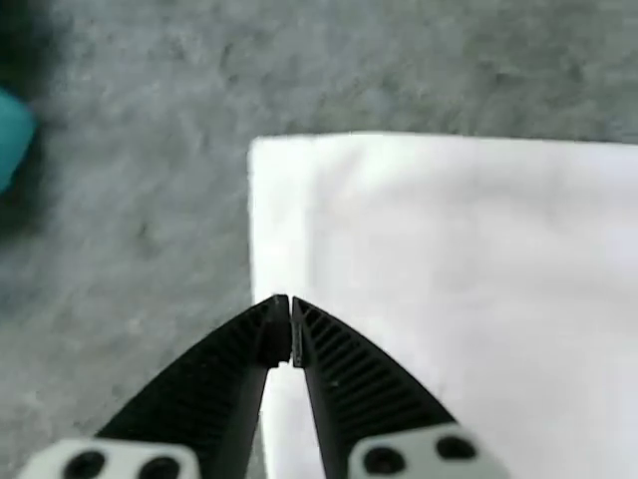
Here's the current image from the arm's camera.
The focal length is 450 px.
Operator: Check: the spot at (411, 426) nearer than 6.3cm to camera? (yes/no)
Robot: no
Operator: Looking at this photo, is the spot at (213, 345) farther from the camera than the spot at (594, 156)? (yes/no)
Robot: no
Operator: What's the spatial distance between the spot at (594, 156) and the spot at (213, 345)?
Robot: about 14.1cm
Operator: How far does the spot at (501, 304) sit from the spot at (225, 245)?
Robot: about 9.9cm
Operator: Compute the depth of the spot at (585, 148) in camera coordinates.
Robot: about 15.6cm
